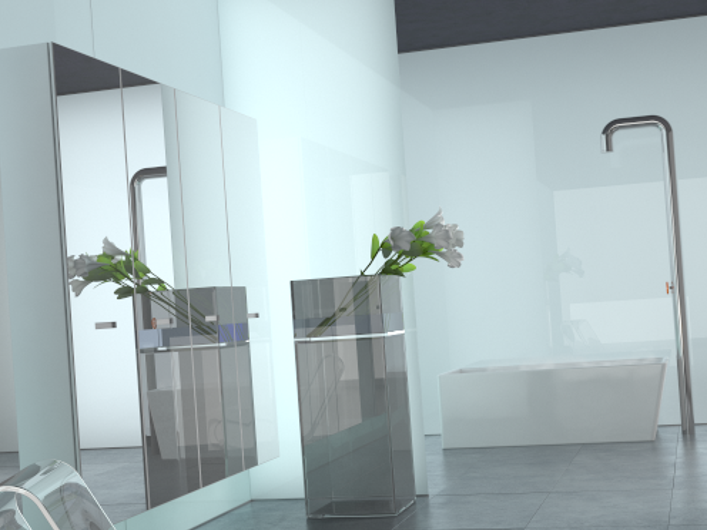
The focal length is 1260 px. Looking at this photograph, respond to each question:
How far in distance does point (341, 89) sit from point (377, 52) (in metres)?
0.35

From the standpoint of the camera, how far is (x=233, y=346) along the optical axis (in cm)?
755

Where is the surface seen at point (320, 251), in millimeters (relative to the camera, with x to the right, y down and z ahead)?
(-231, -92, 8684)

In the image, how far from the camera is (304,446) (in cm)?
786

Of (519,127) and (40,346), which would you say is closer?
(40,346)

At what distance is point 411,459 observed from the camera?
8199mm

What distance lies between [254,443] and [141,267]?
1.83 metres

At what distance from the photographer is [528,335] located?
12.1 meters

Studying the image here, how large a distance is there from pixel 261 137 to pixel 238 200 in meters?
1.07

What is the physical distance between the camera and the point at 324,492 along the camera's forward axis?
782cm

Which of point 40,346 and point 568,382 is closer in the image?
point 40,346

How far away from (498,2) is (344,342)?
4169mm

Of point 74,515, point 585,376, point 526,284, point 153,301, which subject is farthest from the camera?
point 526,284

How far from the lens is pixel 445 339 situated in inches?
486

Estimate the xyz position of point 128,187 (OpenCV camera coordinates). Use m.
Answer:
(-1.12, -0.39, 6.32)

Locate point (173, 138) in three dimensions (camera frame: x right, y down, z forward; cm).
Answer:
(-99, -69, 692)

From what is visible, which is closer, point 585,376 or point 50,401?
point 50,401

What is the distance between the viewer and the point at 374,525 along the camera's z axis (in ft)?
24.5

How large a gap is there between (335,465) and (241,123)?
2230 millimetres

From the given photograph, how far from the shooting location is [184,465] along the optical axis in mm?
6715

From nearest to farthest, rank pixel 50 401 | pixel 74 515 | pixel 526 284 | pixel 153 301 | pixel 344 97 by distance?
pixel 74 515, pixel 50 401, pixel 153 301, pixel 344 97, pixel 526 284

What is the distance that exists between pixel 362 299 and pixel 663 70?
211 inches

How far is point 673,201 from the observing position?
11.1m
